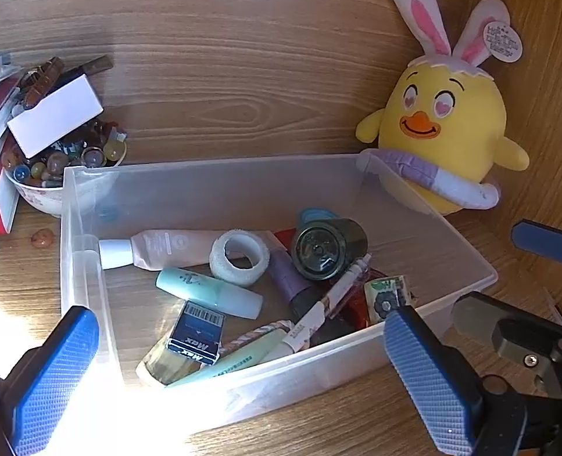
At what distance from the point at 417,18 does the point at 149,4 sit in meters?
0.285

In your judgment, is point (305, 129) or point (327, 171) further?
point (305, 129)

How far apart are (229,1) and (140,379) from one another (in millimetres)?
317

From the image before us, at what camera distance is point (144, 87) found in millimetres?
301

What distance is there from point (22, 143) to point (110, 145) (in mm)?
74

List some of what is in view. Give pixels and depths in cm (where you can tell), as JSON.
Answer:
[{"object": "clear plastic bin", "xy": [435, 322]}, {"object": "white tube", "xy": [173, 245], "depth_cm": 25.5}, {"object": "mint bottle", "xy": [208, 292], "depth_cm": 22.6}, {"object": "tape roll", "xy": [241, 257], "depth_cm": 25.9}, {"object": "dark blue barcode box", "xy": [197, 335], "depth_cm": 19.0}, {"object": "yellow chick plush", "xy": [440, 125], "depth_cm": 32.3}]

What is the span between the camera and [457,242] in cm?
24.4

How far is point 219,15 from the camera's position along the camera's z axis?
11.27 inches

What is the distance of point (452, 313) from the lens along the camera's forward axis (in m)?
0.131

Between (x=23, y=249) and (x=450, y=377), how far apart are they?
289 millimetres

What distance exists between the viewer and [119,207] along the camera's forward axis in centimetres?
23.2

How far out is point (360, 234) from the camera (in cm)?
25.9

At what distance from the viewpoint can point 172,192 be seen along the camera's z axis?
0.797ft

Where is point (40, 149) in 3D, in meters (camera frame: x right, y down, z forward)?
(-0.178, -0.058, 0.218)

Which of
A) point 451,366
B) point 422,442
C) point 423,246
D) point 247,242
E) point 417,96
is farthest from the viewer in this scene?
point 417,96

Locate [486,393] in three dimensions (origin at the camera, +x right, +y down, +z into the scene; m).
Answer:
(0.048, 0.038, 0.066)

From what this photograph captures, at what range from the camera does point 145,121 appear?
32.2 cm

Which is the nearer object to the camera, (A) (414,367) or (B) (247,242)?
(A) (414,367)
